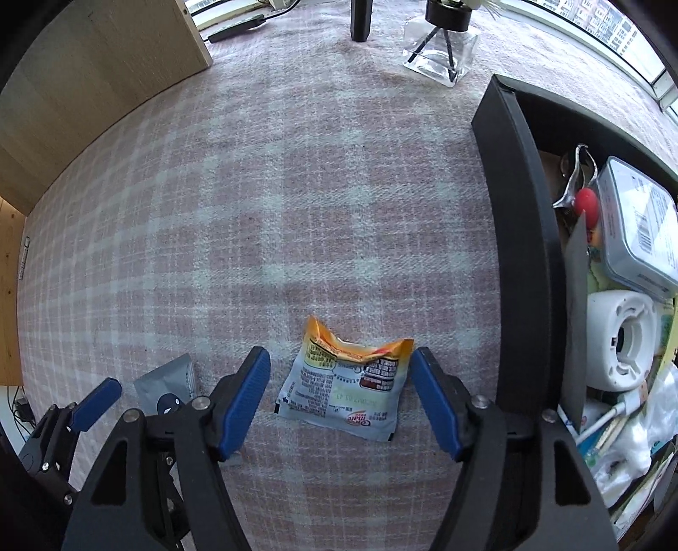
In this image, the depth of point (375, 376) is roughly 129 mm.
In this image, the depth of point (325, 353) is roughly 133 mm.
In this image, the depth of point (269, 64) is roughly 163 mm.
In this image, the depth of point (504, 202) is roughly 116 mm.
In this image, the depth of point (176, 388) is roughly 133 mm.
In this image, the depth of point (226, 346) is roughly 143 mm.
